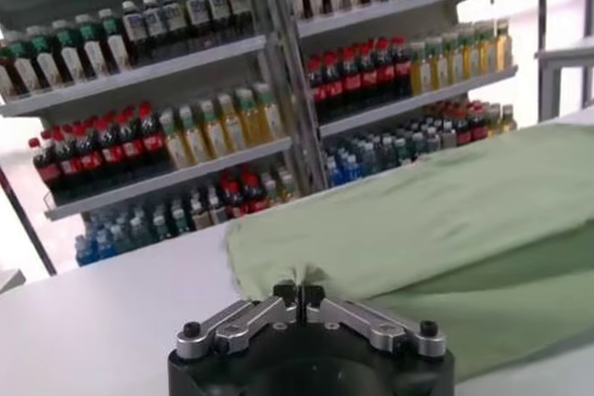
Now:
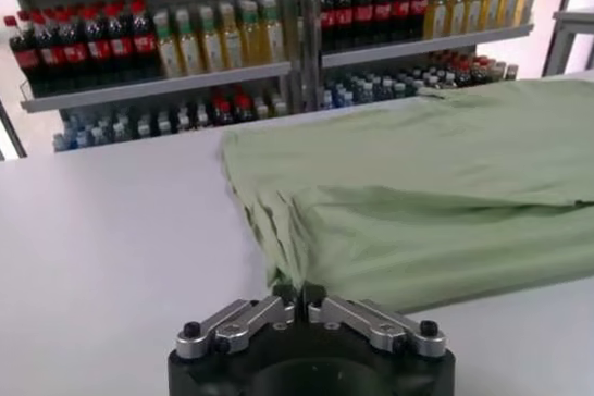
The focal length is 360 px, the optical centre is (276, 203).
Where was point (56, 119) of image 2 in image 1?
[77, 222]
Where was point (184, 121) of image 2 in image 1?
[196, 206]
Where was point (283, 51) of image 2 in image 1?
[282, 128]
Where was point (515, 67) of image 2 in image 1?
[509, 107]
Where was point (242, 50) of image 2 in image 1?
[243, 133]
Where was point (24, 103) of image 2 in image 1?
[47, 213]
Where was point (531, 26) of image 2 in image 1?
[515, 67]
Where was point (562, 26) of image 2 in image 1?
[546, 64]
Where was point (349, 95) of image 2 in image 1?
[352, 157]
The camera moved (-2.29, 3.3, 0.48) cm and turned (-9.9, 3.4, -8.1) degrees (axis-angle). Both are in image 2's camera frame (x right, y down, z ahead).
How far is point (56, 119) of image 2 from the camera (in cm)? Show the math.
Match in image 1: (77, 222)
Lens distortion: small
Corrected for the turn = (77, 222) rotated by (9.9, -3.4, 8.1) degrees = (49, 128)
Parallax in y = 128 - 119 = 9 px, too small to triangulate
Estimated depth ≈ 155.0 cm
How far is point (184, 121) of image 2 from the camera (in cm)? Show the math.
Match in image 1: (196, 206)
Lens distortion: small
Corrected for the turn = (196, 206) rotated by (9.9, -3.4, 8.1) degrees = (177, 130)
Parallax in y = 130 - 121 = 9 px, too small to triangulate
Estimated depth ≈ 130.7 cm
